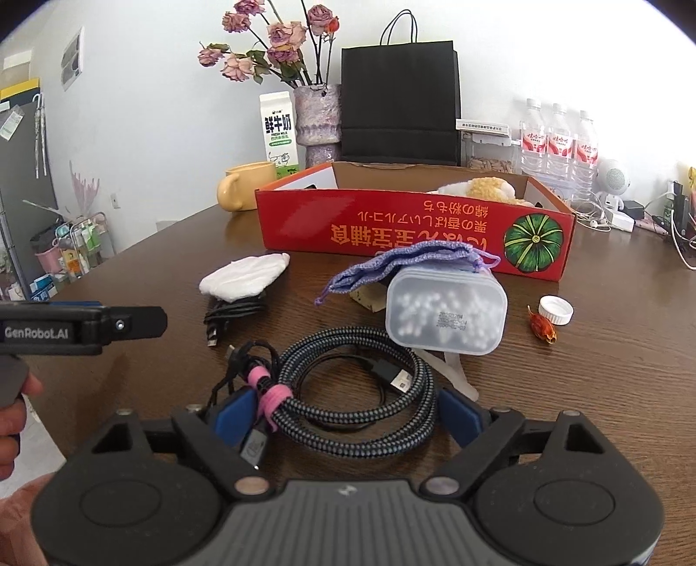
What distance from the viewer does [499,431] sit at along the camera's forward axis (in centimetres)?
7.6

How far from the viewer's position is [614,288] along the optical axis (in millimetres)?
261

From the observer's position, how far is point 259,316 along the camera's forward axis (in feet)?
0.818

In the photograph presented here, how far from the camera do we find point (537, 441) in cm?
7.8

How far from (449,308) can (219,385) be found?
0.457ft

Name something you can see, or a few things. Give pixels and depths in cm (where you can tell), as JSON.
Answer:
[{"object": "dried red petal", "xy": [542, 331], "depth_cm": 20.0}, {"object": "white folded cloth", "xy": [244, 278], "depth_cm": 25.5}, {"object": "red cardboard box", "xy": [392, 234], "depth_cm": 30.4}, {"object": "coiled braided cable", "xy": [348, 392]}, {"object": "clear cotton-swab box", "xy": [444, 311]}, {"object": "purple pouch", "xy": [395, 259], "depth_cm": 17.9}]

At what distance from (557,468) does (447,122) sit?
2.129 feet

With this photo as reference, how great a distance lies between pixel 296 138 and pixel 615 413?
2.541 ft

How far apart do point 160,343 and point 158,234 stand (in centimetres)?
35.7

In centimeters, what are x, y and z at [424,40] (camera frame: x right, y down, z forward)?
(17.3, -62.4, 52.6)

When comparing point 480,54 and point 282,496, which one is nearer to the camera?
point 282,496

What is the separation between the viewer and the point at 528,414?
0.504 feet

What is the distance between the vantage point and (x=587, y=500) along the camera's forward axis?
41 millimetres

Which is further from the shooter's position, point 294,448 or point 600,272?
point 600,272

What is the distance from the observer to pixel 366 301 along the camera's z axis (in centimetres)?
24.7

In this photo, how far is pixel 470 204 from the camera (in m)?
0.261

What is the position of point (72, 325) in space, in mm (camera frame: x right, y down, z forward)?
(-127, 5, 108)

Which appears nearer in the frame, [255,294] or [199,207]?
[255,294]
